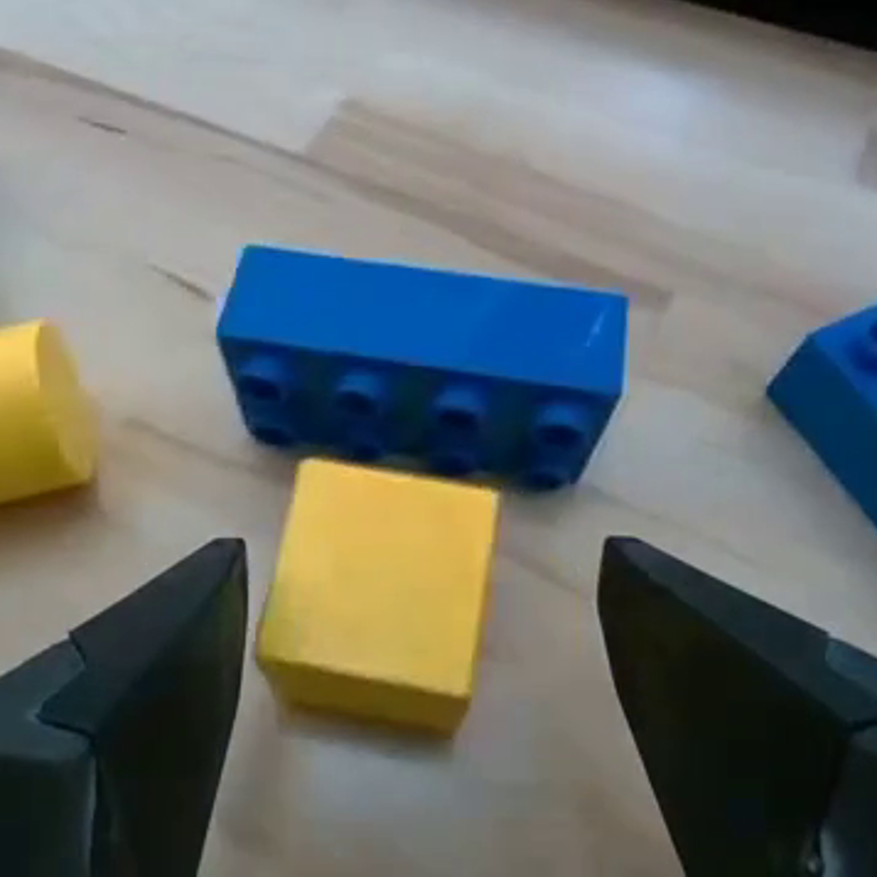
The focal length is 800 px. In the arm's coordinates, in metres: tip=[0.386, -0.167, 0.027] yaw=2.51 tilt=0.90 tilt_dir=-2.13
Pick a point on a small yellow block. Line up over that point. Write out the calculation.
Small yellow block: pixel (379, 590)
Going straight down, the gripper lands at: (421, 578)
Offset right in the picture ≈ -0.006 m
Offset up in the picture ≈ -0.002 m
Picture right, in the arm's axes = (cos(yaw), sin(yaw)) = (cos(2.51), sin(2.51)) = (-0.807, 0.590)
Picture up, in the arm's axes = (-sin(yaw), cos(yaw)) = (-0.590, -0.807)
Move = offset right × picture right + offset up × picture up = -0.006 × (-0.807, 0.590) + (-0.002) × (-0.590, -0.807) = (0.006, -0.002) m
New position = tip + move = (0.386, -0.167) + (0.006, -0.002) = (0.392, -0.169) m
Distance to move = √(0.006² + (-0.002)²) = 0.006 m
Already lined up (within 0.02 m)? 0.006 < 0.02, so yes
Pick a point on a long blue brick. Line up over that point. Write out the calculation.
Long blue brick: pixel (423, 354)
Going straight down, the gripper lands at: (421, 578)
Offset right in the picture ≈ 0.002 m
Offset up in the picture ≈ 0.035 m
Picture right, in the arm's axes = (cos(yaw), sin(yaw)) = (cos(2.51), sin(2.51)) = (-0.807, 0.590)
Picture up, in the arm's axes = (-sin(yaw), cos(yaw)) = (-0.590, -0.807)
Move = offset right × picture right + offset up × picture up = 0.002 × (-0.807, 0.590) + 0.035 × (-0.590, -0.807) = (-0.022, -0.027) m
New position = tip + move = (0.386, -0.167) + (-0.022, -0.027) = (0.364, -0.194) m
Distance to move = √((-0.022)² + (-0.027)²) = 0.035 m
Already lined up (within 0.02 m)? 0.035 ≥ 0.02, so no
